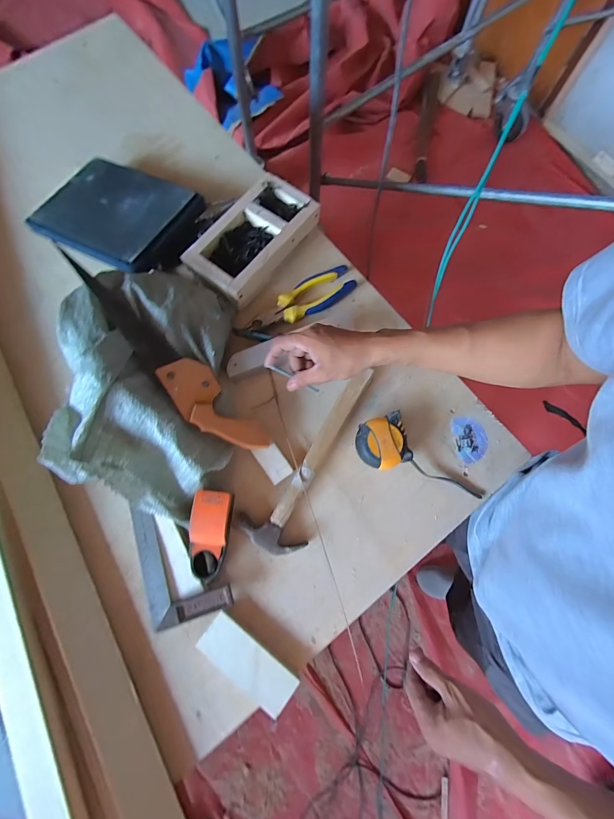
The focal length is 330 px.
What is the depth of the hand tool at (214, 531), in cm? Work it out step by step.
Edges: (217, 490), (202, 583)
Real size parallel to the image plane ~ 12.7 cm
Size in pixels = sqrt((217 - 202)**2 + (583 - 490)**2) = 94 px
Depth = focal length * real size / size in pixels = 330 * 12.7 / 94 = 44.6 cm
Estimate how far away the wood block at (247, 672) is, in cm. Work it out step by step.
Edges: (206, 629), (288, 703)
Real size parallel to the image plane ~ 14.3 cm
Size in pixels = sqrt((288 - 206)**2 + (703 - 629)**2) = 110 px
Depth = focal length * real size / size in pixels = 330 * 14.3 / 110 = 42.9 cm
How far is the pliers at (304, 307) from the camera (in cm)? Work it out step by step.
Edges: (248, 326), (350, 270)
Real size parallel to the image plane ~ 19.2 cm
Size in pixels = sqrt((350 - 248)**2 + (326 - 270)**2) = 116 px
Depth = focal length * real size / size in pixels = 330 * 19.2 / 116 = 54.6 cm
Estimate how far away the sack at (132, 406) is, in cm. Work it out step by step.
Edges: (180, 274), (180, 526)
Real size parallel to the image plane ~ 34.6 cm
Size in pixels = 526 - 274 = 252 px
Depth = focal length * real size / size in pixels = 330 * 34.6 / 252 = 45.3 cm
